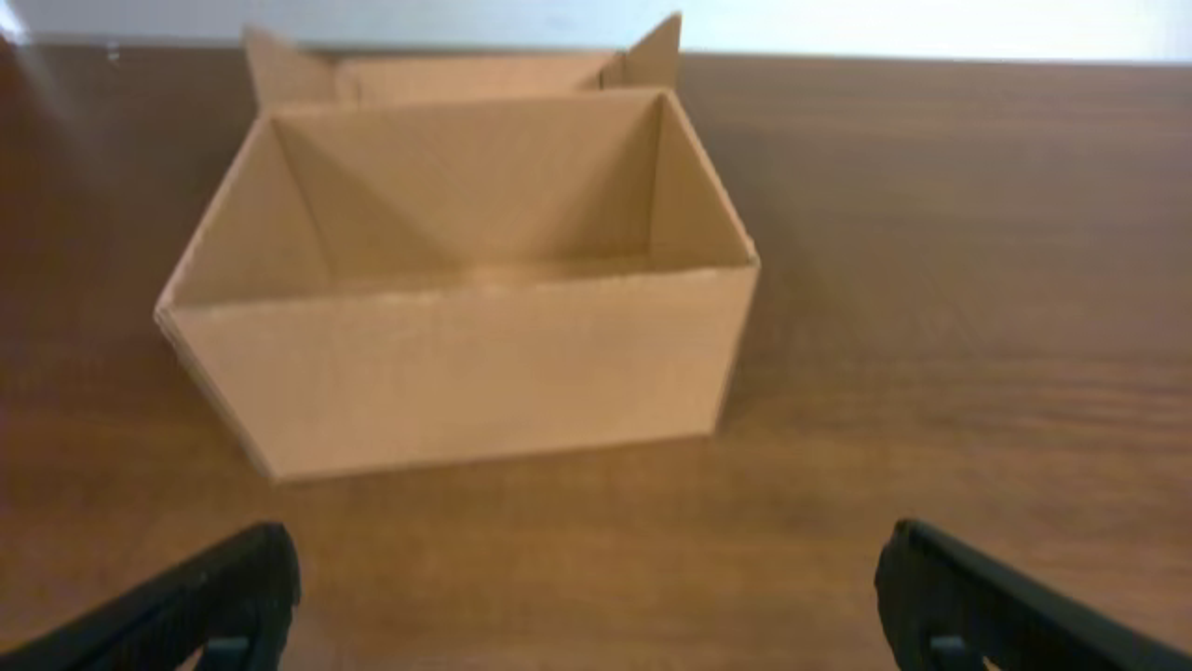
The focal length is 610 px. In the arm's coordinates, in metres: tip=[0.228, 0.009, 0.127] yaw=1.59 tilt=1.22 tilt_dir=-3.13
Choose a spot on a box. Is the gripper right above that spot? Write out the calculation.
Box: pixel (457, 295)
Spot straight below the gripper: below the picture
Offset right in the picture ≈ -0.044 m
Offset up in the picture ≈ 0.104 m
Picture right, in the arm's axes = (cos(yaw), sin(yaw)) = (cos(1.59), sin(1.59)) = (-0.019, 1.000)
Picture up, in the arm's axes = (-sin(yaw), cos(yaw)) = (-1.000, -0.019)
Move = offset right * picture right + offset up * picture up = -0.044 * (-0.019, 1.000) + 0.104 * (-1.000, -0.019) = (-0.103, -0.046) m
New position = tip + move = (0.228, 0.009) + (-0.103, -0.046) = (0.125, -0.037) m
Length of the move = sqrt((-0.103)^2 + (-0.046)^2) = 0.113 m
Lined up (within 0.02 m)? 0.113 >= 0.02, so no
